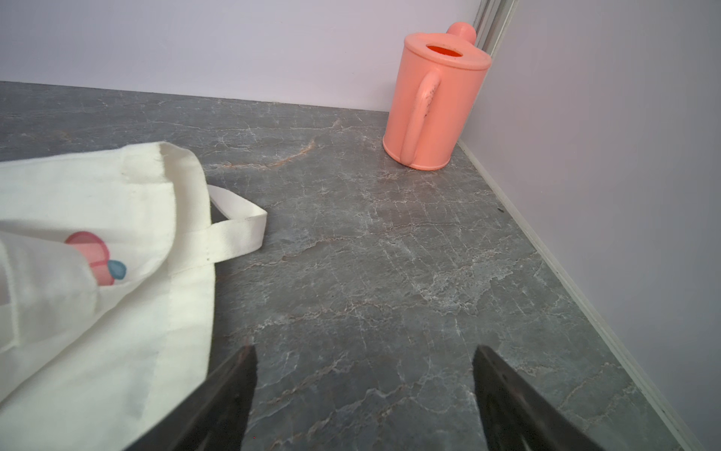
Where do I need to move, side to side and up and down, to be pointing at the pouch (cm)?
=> 15.0 cm left, then 1.2 cm up
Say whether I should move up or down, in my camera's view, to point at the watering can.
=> up
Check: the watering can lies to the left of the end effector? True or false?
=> false
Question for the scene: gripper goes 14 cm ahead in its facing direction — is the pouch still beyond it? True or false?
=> false
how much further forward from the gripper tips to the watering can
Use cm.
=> 23.2 cm
